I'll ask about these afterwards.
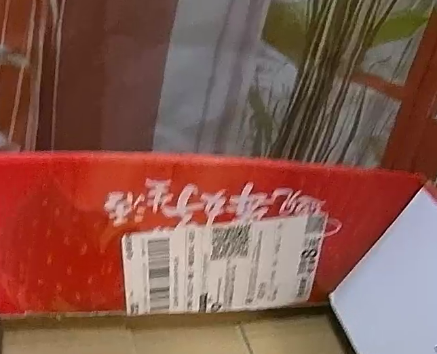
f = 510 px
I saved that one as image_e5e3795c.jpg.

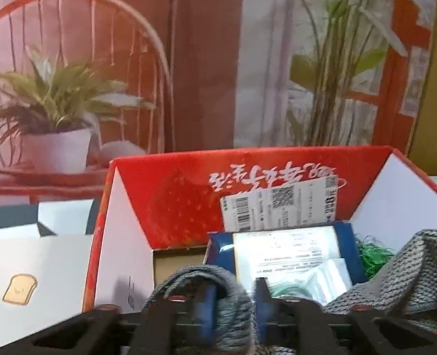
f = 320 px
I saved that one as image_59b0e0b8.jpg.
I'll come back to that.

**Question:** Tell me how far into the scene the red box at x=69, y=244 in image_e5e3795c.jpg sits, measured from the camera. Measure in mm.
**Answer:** The photo places the red box at x=69, y=244 in image_e5e3795c.jpg at a depth of 254mm.

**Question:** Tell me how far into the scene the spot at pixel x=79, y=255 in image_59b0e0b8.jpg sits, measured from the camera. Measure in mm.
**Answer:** The camera is separated from the spot at pixel x=79, y=255 in image_59b0e0b8.jpg by 334mm.

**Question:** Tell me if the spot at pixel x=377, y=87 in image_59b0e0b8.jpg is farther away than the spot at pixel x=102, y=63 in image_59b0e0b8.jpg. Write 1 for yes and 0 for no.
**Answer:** 1

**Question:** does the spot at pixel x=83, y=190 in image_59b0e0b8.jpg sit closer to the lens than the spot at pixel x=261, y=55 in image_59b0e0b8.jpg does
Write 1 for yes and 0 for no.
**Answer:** 0

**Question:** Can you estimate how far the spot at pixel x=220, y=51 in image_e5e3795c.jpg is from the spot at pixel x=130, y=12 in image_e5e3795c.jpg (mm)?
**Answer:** Straight-line distance, the spot at pixel x=130, y=12 in image_e5e3795c.jpg to the spot at pixel x=220, y=51 in image_e5e3795c.jpg: 93mm.

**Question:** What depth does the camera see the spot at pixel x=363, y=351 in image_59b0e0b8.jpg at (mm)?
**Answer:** The z-distance from the camera to the spot at pixel x=363, y=351 in image_59b0e0b8.jpg is 69mm.

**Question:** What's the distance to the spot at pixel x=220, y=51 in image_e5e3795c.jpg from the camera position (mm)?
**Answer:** Measured from the camera, the spot at pixel x=220, y=51 in image_e5e3795c.jpg is 473mm away.

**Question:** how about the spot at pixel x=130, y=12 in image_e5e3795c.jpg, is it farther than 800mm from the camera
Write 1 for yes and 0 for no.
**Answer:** 0

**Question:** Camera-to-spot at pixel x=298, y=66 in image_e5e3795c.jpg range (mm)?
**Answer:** In camera coordinates, the spot at pixel x=298, y=66 in image_e5e3795c.jpg has a depth of 497mm.

